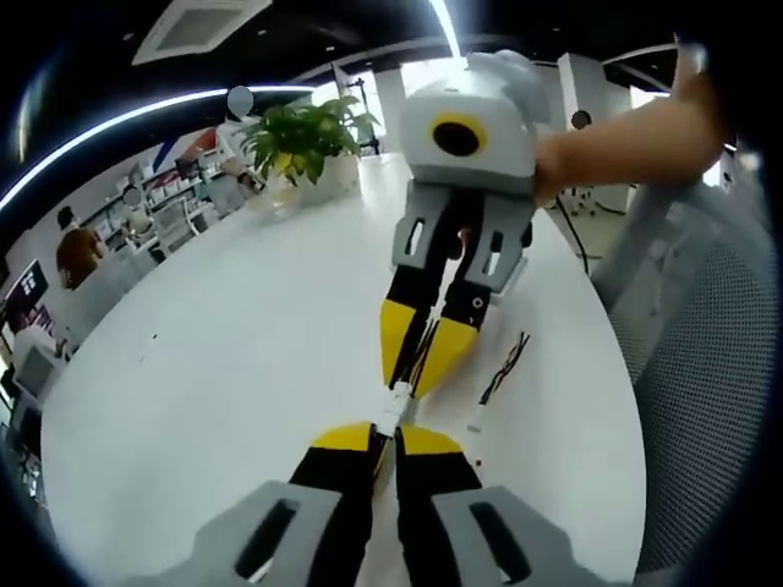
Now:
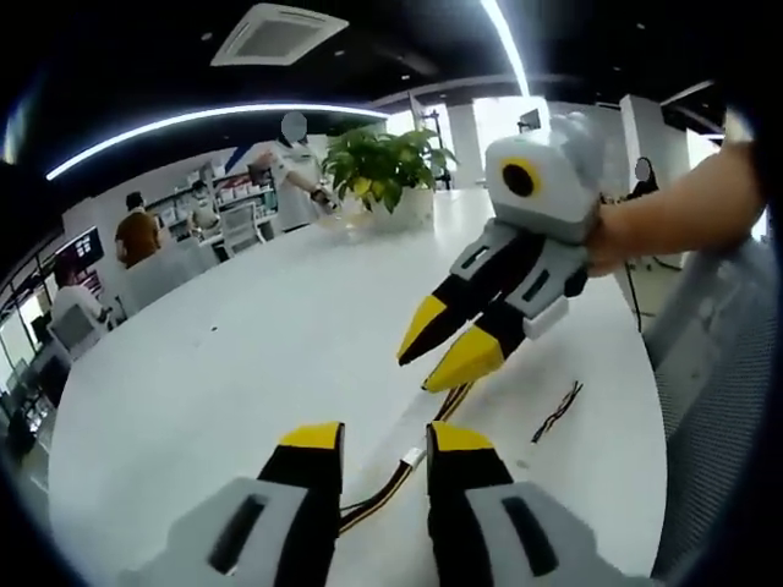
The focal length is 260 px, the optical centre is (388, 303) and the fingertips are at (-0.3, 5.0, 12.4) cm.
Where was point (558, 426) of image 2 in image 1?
[508, 383]
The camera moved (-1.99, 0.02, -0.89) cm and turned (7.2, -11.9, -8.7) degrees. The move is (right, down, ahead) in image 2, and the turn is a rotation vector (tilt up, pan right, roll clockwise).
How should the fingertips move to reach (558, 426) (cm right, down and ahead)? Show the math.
Match in image 1: (508, 383)
Lens distortion: too large to triangulate
Estimated depth ≈ 14.8 cm
Right of the camera ≈ 12.8 cm
Down from the camera ≈ 9.2 cm
Offset = (right, down, depth) − fingertips = (12.8, 9.2, 14.8) − (-0.3, 5.0, 12.4) = (13.1, 4.2, 2.4) cm
Between the fingers? no
